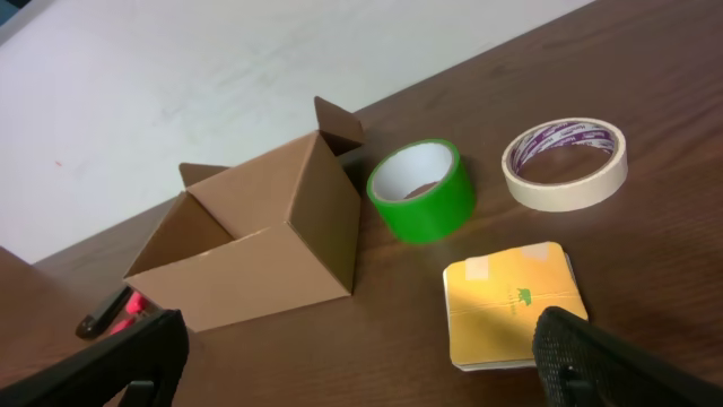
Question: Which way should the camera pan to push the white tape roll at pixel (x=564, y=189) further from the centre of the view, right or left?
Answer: left

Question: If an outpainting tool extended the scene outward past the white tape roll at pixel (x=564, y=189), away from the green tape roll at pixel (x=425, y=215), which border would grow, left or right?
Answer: right

